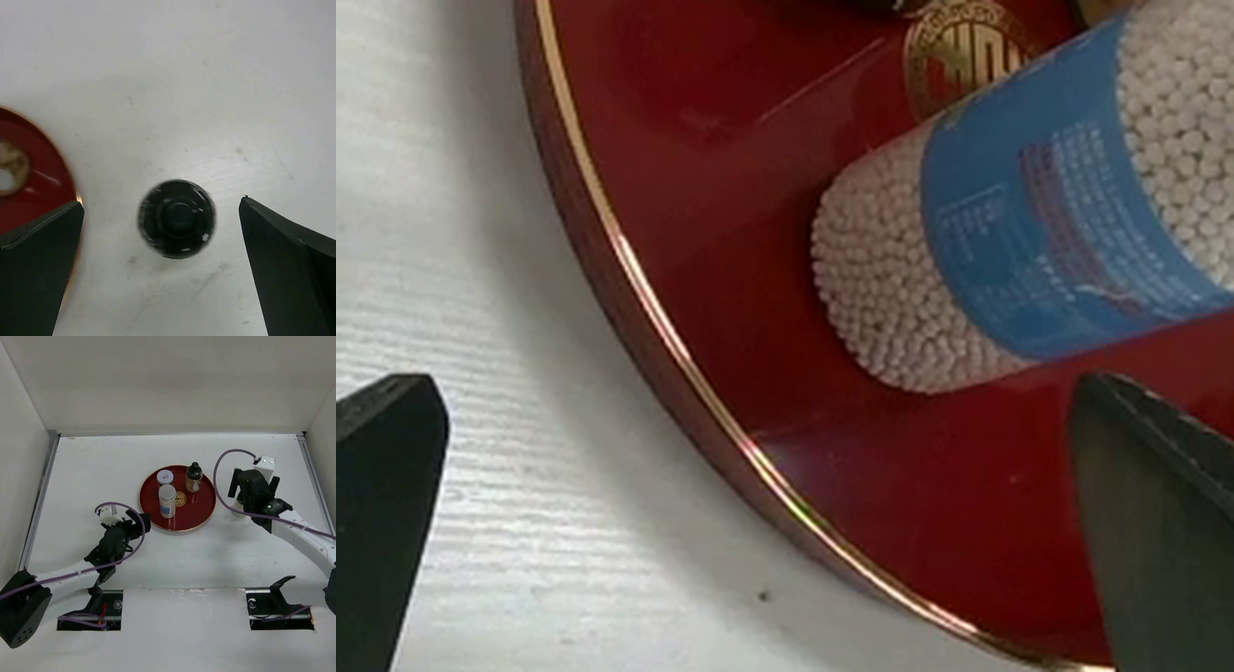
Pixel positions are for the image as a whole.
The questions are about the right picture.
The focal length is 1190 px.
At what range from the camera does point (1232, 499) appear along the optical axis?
9.9 centimetres

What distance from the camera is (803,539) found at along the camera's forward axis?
0.234 meters

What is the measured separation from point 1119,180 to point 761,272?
8.7 centimetres

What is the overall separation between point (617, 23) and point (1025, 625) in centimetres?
16.4

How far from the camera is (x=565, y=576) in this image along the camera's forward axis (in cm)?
21.8

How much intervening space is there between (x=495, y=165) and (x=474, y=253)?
0.063 ft

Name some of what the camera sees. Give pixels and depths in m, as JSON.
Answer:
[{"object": "blue-labelled cylinder", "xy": [1174, 162], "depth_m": 0.192}]

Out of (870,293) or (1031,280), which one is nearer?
(1031,280)

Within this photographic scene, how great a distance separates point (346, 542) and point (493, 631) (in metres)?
0.092

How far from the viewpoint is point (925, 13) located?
1.034ft

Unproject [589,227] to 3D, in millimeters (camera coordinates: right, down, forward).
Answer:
(-36, -21, 220)

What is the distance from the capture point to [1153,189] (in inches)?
7.73

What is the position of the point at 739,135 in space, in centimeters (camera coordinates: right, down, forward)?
(-1.0, -4.5, 26.6)

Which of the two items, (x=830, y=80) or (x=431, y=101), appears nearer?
(x=431, y=101)

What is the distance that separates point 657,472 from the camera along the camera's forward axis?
23.5cm

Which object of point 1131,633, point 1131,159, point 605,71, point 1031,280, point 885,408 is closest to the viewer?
point 1131,633

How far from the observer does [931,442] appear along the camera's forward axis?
27.6 centimetres

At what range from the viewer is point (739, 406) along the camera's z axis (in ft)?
0.811
